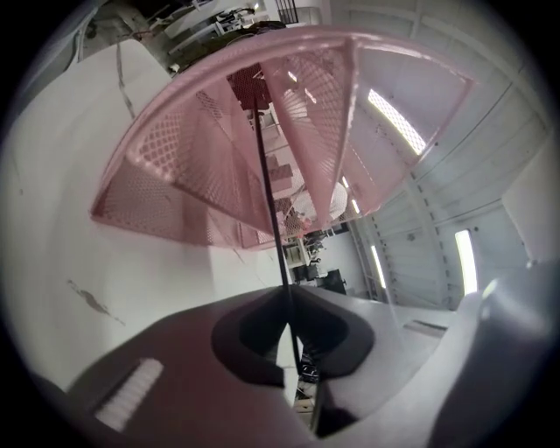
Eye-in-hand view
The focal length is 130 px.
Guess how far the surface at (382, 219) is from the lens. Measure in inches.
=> 114.2
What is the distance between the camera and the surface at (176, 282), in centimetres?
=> 10.3
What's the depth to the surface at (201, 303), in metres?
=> 0.123
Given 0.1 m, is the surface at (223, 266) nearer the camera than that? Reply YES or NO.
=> NO
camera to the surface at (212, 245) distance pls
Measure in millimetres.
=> 175
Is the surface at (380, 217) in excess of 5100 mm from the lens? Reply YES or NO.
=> NO
